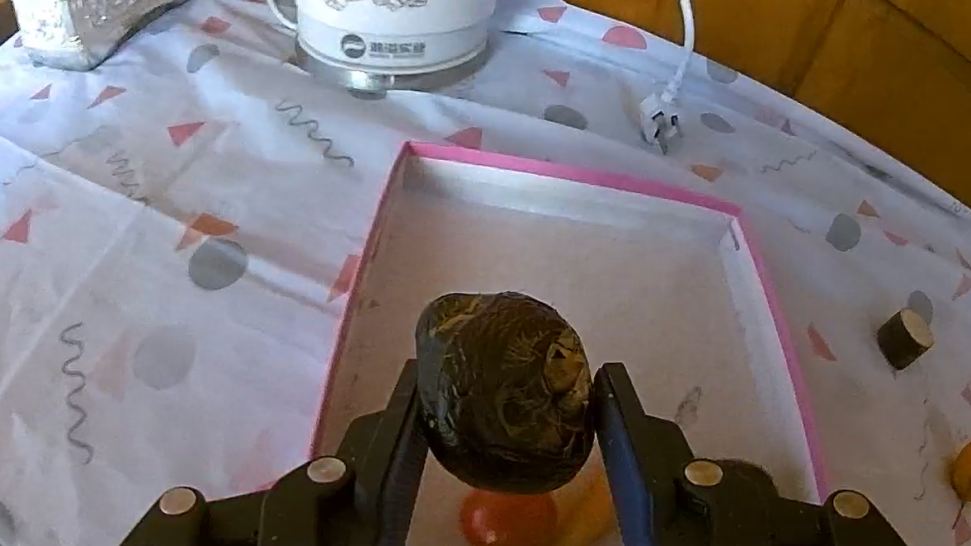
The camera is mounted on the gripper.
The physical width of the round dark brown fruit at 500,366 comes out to 3.4 cm.
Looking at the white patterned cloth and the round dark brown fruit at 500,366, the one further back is the white patterned cloth.
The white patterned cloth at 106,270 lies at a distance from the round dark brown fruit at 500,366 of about 21.0 cm.
